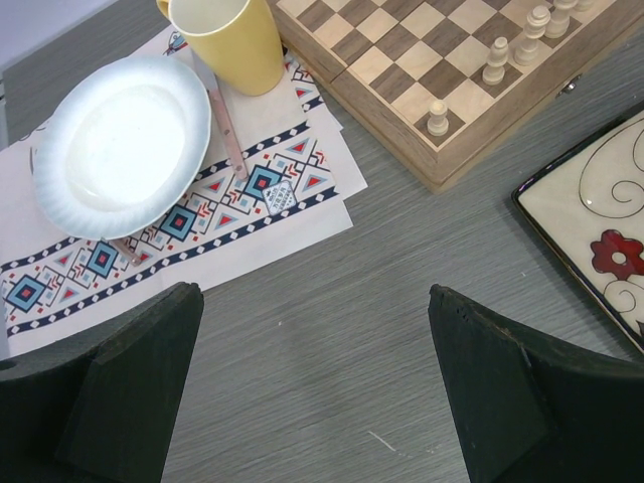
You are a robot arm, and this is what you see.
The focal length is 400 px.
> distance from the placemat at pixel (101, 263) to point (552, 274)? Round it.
approximately 0.42 metres
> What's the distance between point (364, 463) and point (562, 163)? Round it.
approximately 0.28 metres
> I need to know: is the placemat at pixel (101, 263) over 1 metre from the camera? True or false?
false
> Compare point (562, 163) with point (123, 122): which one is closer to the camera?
point (562, 163)
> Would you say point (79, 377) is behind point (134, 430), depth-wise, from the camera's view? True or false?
false
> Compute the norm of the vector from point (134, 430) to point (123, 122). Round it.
approximately 0.42 metres
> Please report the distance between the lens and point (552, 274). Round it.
approximately 0.30 metres
